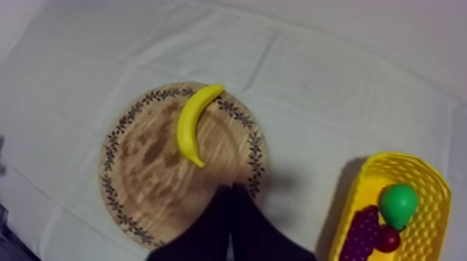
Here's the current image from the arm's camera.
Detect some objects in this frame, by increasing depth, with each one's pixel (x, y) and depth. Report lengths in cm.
1. yellow basket: [422, 238], 35.2 cm
2. red toy fruit: [360, 241], 36.4 cm
3. red toy fruit: [388, 240], 36.7 cm
4. green toy fruit: [398, 203], 37.5 cm
5. yellow banana: [187, 143], 43.9 cm
6. round wooden plate: [153, 193], 44.2 cm

